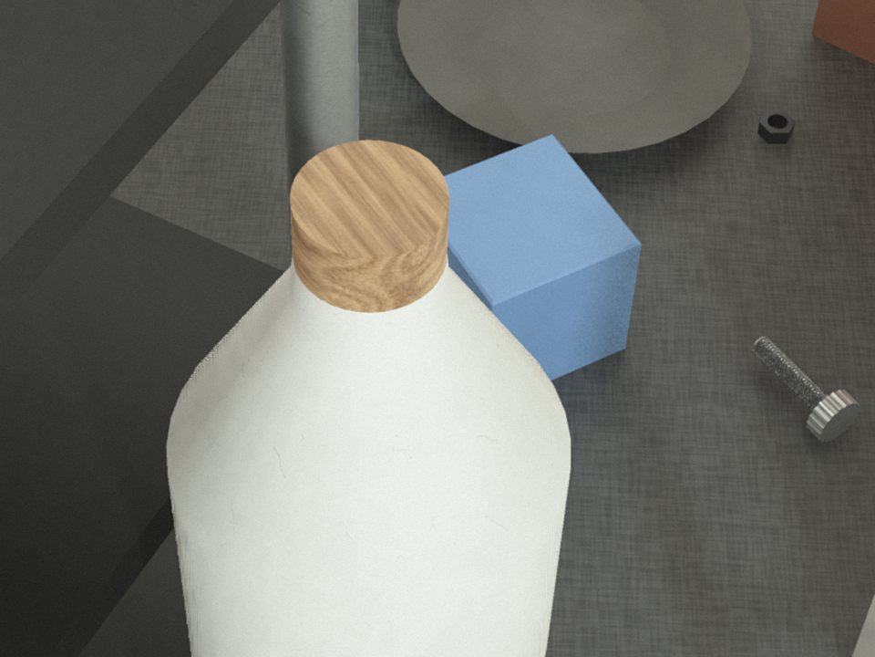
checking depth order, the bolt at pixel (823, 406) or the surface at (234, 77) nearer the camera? The bolt at pixel (823, 406).
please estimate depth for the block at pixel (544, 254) 70.9 centimeters.
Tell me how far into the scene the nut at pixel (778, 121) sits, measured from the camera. 83.5 centimeters.
